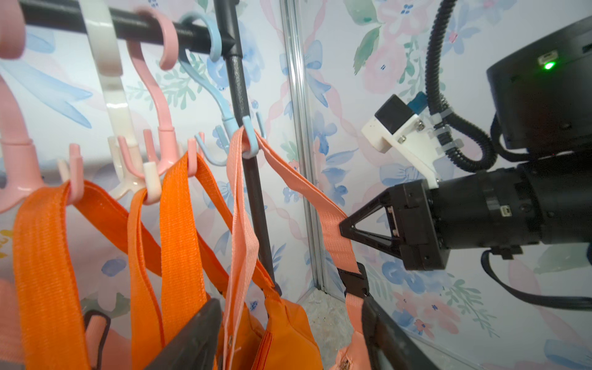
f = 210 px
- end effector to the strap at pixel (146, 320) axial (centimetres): 2.2
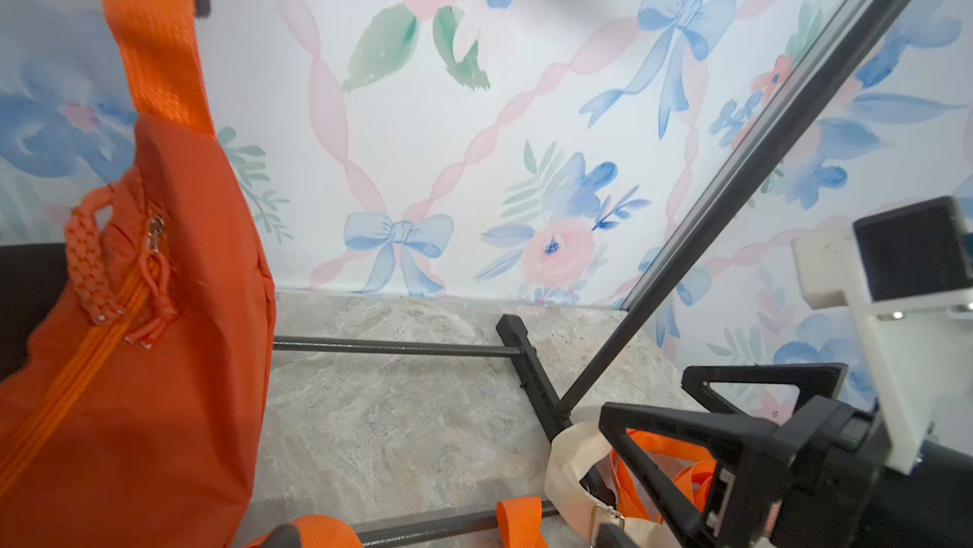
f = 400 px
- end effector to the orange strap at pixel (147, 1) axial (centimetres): 13.5
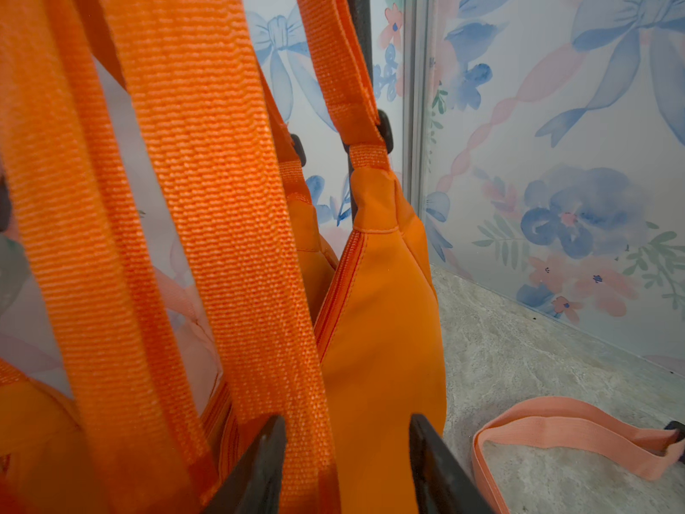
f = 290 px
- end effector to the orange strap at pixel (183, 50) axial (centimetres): 1.7
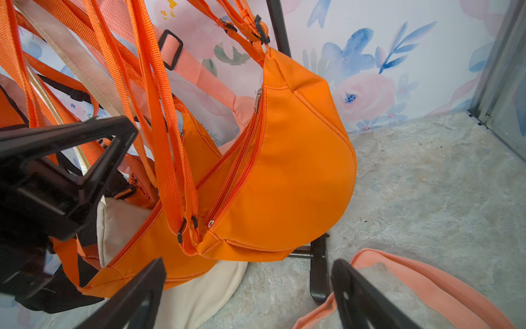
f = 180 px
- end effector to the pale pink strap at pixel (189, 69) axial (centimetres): 24.2
